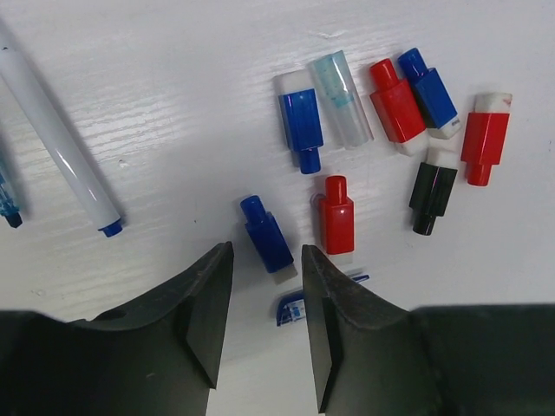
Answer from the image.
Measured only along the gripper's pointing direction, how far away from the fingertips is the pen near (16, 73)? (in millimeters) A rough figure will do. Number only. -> 29
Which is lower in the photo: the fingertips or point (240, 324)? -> point (240, 324)
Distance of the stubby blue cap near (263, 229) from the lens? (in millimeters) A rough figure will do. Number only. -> 144
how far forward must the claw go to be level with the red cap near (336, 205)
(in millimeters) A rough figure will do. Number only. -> 12
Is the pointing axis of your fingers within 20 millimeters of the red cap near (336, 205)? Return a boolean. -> false
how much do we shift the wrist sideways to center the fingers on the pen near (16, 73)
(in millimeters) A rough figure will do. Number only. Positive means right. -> -85
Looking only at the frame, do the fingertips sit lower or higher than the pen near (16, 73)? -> lower
